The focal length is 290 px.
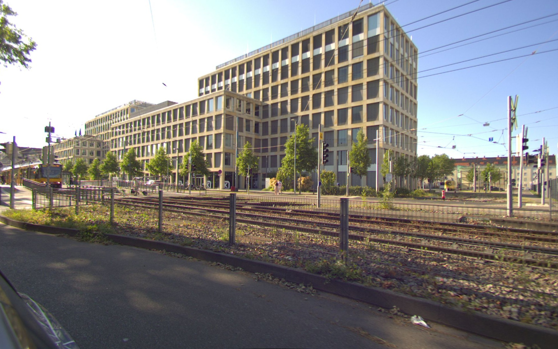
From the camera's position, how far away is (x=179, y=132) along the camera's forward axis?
67.9 meters

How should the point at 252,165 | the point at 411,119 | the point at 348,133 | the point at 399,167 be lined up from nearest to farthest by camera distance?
the point at 399,167 < the point at 252,165 < the point at 348,133 < the point at 411,119

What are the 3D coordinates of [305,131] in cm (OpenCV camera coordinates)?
(392, -515, 3632)

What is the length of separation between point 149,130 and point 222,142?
102 ft

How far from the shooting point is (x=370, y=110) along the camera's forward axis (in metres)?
48.7

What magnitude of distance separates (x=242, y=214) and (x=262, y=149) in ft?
174

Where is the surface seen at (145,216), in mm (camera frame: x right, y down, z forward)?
(-5088, 1648, 11444)

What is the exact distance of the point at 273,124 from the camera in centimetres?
6312

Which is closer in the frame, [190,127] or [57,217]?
[57,217]

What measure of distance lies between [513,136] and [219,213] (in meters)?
11.9

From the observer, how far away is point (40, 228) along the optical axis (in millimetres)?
8195

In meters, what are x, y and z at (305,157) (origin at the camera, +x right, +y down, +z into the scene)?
(3.73, -1.82, 34.78)

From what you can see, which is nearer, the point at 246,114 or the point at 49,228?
the point at 49,228

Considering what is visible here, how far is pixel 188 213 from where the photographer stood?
12.6 meters

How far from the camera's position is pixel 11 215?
10.1m

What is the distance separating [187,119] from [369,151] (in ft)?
151

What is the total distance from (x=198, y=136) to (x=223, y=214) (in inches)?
2052

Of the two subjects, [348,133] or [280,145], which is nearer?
[348,133]

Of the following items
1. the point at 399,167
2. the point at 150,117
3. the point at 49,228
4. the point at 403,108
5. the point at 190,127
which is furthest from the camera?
the point at 150,117

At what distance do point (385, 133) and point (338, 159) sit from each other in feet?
29.7

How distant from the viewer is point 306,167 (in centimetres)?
3557

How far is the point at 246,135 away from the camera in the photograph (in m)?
61.5

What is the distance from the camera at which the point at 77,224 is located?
8.08 metres
